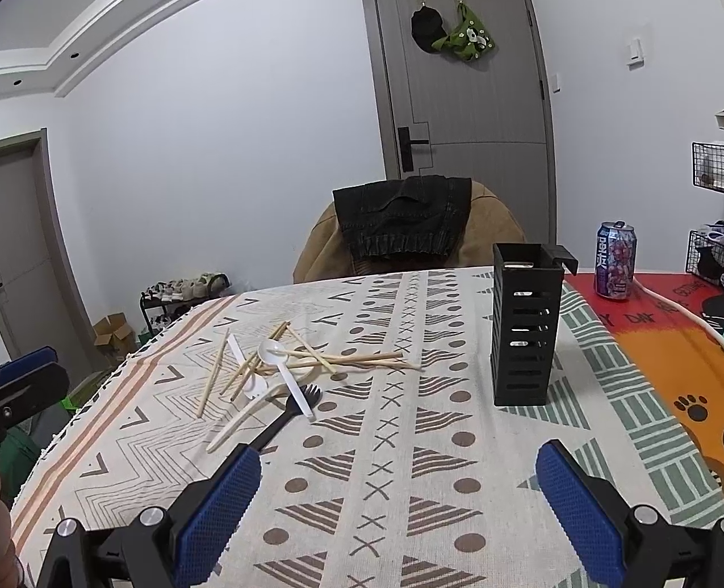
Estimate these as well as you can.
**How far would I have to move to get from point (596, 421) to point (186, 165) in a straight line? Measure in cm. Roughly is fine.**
about 222 cm

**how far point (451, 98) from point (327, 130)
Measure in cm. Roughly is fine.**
about 65 cm

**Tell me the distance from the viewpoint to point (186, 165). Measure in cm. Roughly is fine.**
about 182 cm

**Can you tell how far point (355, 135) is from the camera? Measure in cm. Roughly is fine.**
about 168 cm

